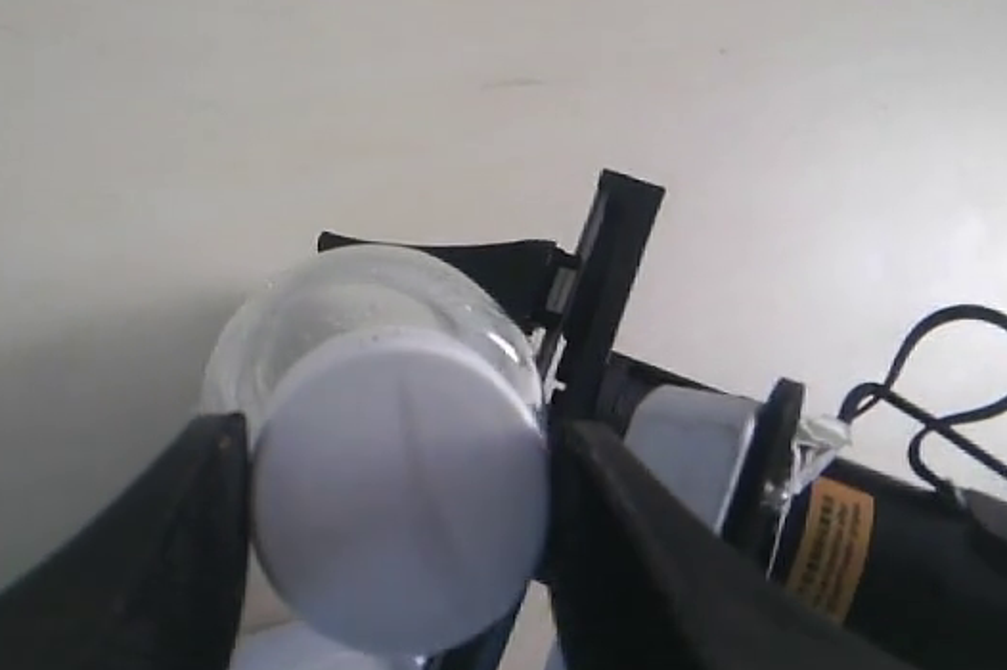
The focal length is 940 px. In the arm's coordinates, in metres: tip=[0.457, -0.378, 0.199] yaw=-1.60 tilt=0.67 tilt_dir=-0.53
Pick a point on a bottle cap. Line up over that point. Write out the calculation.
Bottle cap: at (399, 492)
Going straight down, the gripper lands at: (171, 464)
Gap right in the picture ≈ -0.008 m, ignoring height (the point only appears right of the landing spot because of the viewpoint)
Gap up in the picture ≈ 0.001 m
Picture right, in the arm's axes = (cos(yaw), sin(yaw)) = (cos(-1.60), sin(-1.60)) = (-0.029, -1.000)
Picture up, in the arm's axes = (-sin(yaw), cos(yaw)) = (1.000, -0.029)
Move = gap right * picture right + gap up * picture up = -0.008 * (-0.029, -1.000) + 0.001 * (1.000, -0.029) = (0.001, 0.008) m
New position = tip + move = (0.457, -0.378) + (0.001, 0.008) = (0.458, -0.370) m
Length of the move = sqrt(0.001^2 + 0.008^2) = 0.008 m
Lined up to begin with (within 0.02 m)? 0.008 < 0.02, so yes
